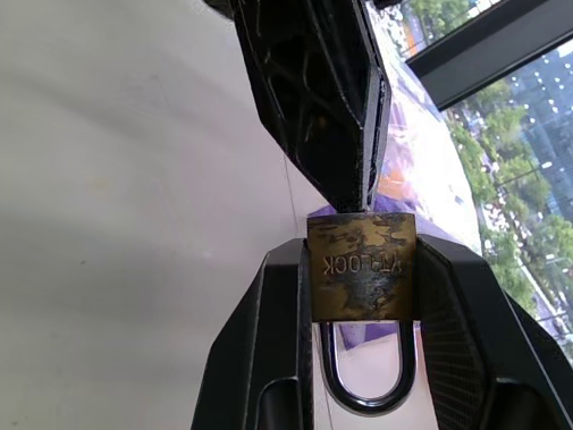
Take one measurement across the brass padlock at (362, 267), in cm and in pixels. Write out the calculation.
Actual span ≈ 2.2 cm
Edges: (361, 213), (364, 320)
Apparent span = √((364 − 361)² + (320 − 213)²) = 107 px
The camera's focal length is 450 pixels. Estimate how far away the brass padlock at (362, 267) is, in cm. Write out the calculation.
Depth = focal length × actual span / apparent span = 450 × 2.2 / 107 = 9.3 cm
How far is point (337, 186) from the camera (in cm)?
9.6
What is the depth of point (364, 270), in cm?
9.4
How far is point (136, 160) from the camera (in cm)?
25.7
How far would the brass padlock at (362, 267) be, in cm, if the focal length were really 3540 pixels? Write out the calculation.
Depth = focal length × actual span / apparent span = 3540 × 2.2 / 107 = 72.8 cm
